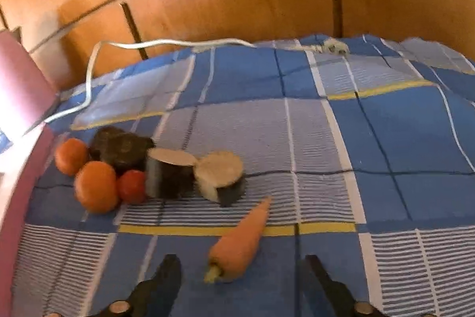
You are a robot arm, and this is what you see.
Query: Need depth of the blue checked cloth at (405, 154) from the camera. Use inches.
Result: Depth: 6.4 in.
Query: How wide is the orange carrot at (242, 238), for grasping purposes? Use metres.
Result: Around 0.020 m, I'd say.
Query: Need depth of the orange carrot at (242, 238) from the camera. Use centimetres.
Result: It's roughly 12.7 cm from the lens.
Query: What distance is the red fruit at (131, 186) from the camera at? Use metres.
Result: It's roughly 0.162 m from the lens.
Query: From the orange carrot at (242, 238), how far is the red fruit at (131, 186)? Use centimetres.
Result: roughly 9.1 cm
